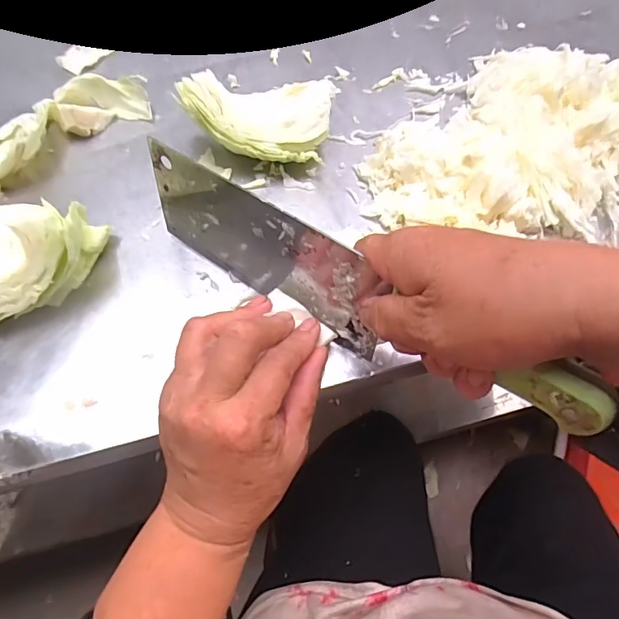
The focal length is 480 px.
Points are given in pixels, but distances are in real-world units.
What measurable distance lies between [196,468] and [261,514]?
4.5cm

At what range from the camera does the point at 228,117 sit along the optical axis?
1.198 feet

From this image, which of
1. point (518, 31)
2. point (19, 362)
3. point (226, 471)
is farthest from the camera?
point (518, 31)

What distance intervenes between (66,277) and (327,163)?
221mm

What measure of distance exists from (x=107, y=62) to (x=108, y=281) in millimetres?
278

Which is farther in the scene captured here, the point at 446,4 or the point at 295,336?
the point at 446,4

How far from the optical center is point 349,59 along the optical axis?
476 millimetres

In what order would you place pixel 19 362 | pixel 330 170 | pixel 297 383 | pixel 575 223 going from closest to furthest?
1. pixel 297 383
2. pixel 19 362
3. pixel 575 223
4. pixel 330 170

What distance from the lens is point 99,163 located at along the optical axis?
418 millimetres

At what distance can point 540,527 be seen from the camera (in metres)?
0.525

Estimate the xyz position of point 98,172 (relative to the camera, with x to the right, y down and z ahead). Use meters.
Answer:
(-0.180, -0.117, 0.409)

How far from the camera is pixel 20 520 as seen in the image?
831 millimetres

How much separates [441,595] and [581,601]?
8.17 inches

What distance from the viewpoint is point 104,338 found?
0.319 metres

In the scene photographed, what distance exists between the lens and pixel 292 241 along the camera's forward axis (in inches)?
10.62

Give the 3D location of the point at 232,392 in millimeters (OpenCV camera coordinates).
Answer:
(-39, 42, 241)

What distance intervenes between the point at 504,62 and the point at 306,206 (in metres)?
0.230

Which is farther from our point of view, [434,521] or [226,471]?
[434,521]

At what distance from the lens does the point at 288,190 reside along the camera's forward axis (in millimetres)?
383

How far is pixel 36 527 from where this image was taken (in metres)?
0.839

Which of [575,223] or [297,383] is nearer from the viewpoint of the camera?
[297,383]

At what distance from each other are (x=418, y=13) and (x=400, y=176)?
263 millimetres

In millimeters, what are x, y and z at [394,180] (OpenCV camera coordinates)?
(66, -101, 372)
